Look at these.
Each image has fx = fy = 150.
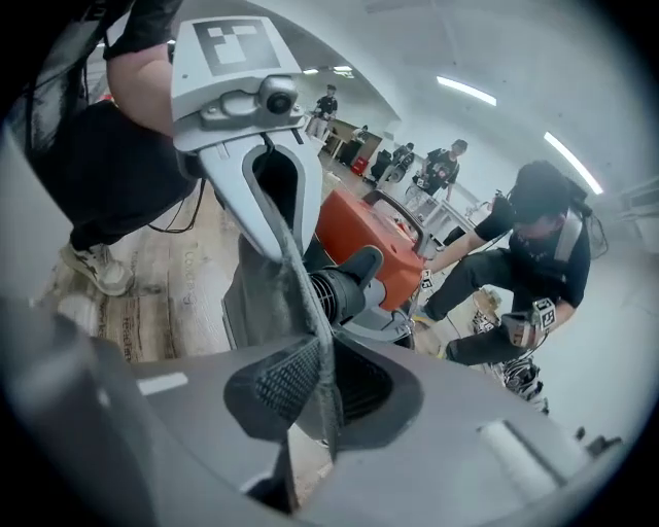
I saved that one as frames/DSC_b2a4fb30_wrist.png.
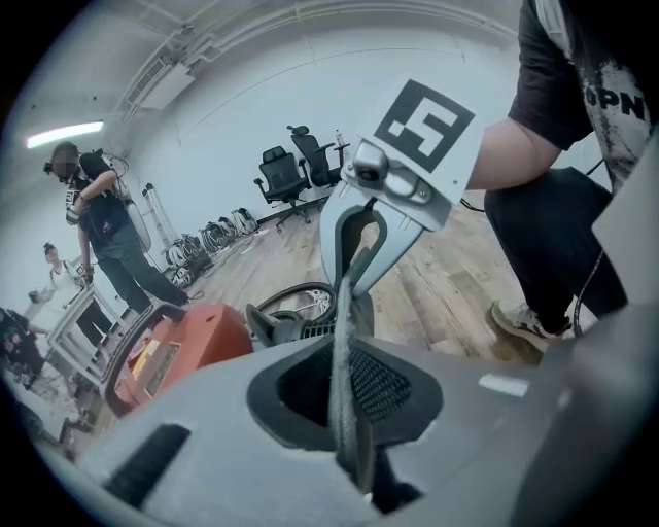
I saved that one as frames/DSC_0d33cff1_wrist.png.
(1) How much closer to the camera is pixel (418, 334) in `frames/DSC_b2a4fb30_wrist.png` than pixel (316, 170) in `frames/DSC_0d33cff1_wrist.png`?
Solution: 90.0 centimeters.
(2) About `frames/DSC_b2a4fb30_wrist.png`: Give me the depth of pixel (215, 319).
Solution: 37.9 centimeters.
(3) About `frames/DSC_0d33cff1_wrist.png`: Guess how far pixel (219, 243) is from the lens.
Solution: 208.1 centimeters.
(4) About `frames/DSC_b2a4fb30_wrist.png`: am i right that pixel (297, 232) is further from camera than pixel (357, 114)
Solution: No.
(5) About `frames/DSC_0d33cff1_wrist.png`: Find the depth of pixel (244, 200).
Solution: 232.7 centimeters.
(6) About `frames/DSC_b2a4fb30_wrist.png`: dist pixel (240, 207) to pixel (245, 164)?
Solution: 3.1 centimeters.
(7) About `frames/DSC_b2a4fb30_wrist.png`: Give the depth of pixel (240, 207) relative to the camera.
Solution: 8.6 centimeters.
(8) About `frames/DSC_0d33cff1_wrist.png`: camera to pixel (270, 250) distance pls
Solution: 139.9 centimeters.
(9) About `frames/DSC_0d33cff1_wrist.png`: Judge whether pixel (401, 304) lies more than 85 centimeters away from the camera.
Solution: No.
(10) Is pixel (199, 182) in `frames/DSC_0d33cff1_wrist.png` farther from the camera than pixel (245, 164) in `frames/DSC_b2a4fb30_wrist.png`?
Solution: Yes.
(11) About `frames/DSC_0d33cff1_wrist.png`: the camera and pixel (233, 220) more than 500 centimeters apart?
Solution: No.
